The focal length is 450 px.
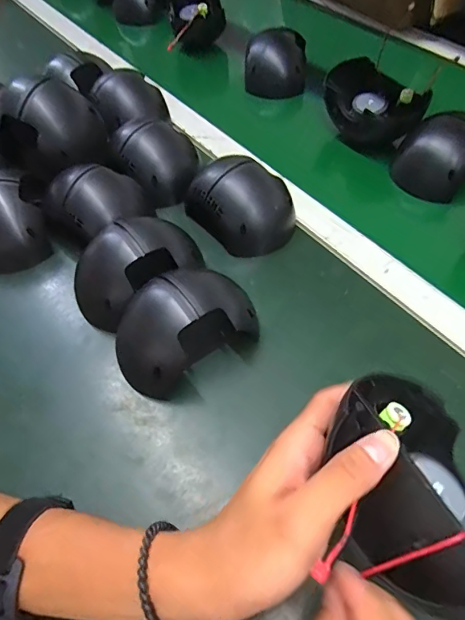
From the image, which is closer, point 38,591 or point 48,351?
point 38,591

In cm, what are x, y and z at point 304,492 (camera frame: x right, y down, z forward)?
(3.5, 9.0, 22.1)

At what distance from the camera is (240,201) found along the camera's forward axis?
1.539 feet

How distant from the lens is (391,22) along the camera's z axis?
77.0 centimetres

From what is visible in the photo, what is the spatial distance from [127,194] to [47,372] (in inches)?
8.38

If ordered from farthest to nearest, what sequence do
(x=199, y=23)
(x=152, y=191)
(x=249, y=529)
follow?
(x=199, y=23), (x=152, y=191), (x=249, y=529)

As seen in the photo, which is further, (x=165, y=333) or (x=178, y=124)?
(x=178, y=124)

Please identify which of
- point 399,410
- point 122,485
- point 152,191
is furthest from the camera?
point 152,191

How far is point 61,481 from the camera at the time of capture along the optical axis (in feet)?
1.144

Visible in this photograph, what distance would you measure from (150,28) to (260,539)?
0.947 m

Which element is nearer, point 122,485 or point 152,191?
point 122,485

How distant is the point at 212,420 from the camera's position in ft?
1.224

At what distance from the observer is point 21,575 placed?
0.251 m

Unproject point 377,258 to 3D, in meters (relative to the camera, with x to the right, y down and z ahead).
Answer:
(0.152, -0.054, 0.470)

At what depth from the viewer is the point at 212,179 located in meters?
0.467

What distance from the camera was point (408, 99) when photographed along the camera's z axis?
0.539 meters

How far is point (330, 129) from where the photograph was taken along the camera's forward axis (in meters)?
0.643

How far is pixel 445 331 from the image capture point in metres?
0.411

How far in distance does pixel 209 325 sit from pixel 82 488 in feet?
0.521

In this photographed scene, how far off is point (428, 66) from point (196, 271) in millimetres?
649

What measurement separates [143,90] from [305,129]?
0.244 meters

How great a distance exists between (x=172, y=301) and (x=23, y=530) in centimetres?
18.6

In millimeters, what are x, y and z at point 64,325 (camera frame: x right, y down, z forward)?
(-165, 15, 440)
